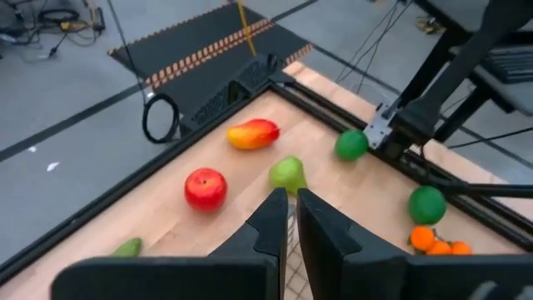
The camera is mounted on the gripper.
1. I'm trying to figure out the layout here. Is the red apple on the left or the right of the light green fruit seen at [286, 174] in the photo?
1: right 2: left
2
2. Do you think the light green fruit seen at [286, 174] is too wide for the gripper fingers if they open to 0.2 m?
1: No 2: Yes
1
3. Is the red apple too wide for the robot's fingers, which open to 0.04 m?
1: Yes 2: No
1
